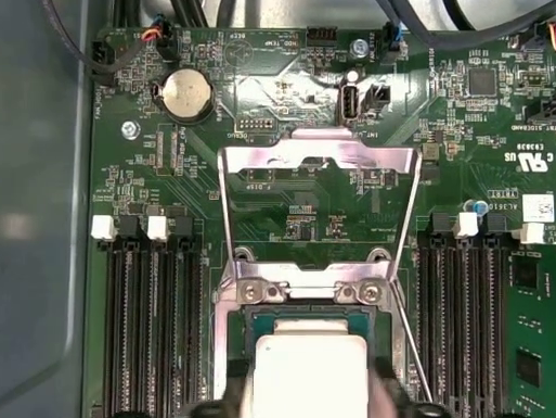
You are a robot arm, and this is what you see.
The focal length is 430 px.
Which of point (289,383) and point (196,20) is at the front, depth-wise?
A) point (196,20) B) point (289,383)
B) point (289,383)
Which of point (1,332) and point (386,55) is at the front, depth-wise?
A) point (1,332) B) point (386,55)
A) point (1,332)
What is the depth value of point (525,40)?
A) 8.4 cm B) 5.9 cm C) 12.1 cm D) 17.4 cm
D) 17.4 cm
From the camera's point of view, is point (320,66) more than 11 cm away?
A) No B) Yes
B) Yes
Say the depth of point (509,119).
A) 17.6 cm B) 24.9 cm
A) 17.6 cm
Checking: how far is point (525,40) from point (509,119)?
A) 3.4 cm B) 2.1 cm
A) 3.4 cm
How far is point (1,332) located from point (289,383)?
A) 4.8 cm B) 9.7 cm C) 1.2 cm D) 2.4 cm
B) 9.7 cm
